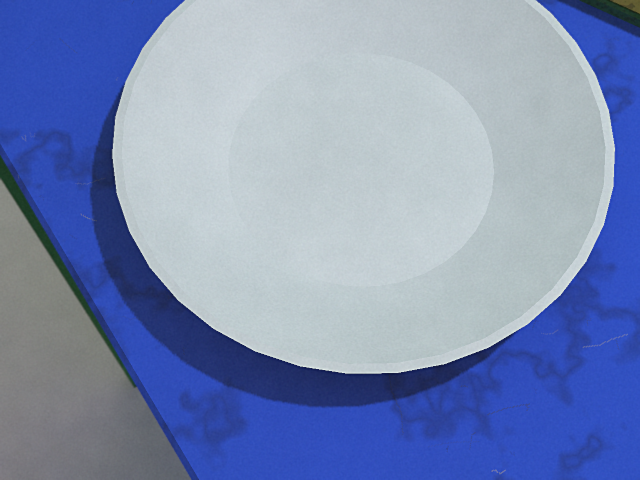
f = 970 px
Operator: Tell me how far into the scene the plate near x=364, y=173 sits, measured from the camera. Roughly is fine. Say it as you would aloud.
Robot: thirty-three centimetres
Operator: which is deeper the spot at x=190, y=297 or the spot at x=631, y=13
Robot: the spot at x=631, y=13
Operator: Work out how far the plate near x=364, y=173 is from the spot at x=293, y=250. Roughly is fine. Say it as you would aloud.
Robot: four centimetres
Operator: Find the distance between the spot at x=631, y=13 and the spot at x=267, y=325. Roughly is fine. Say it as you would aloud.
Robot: eighteen centimetres
